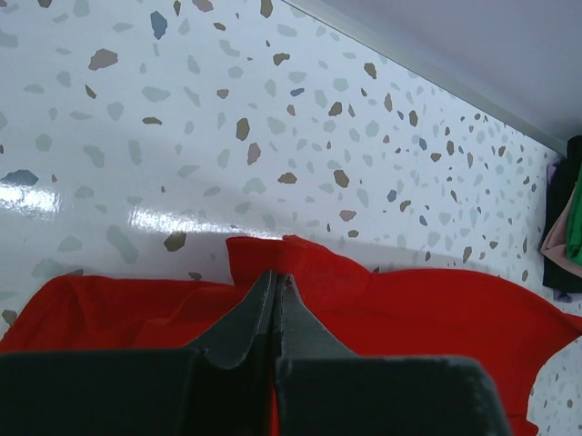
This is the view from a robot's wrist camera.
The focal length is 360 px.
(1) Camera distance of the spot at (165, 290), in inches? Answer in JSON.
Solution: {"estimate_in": 11}
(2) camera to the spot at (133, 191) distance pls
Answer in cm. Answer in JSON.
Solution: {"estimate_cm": 27}
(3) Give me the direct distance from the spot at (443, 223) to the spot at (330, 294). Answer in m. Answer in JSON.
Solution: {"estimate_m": 0.21}
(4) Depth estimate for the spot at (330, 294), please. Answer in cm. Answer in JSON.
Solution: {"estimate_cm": 30}
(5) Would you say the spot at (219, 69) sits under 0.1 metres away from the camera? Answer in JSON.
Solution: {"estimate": false}
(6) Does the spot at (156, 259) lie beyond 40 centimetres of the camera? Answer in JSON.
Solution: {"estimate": false}
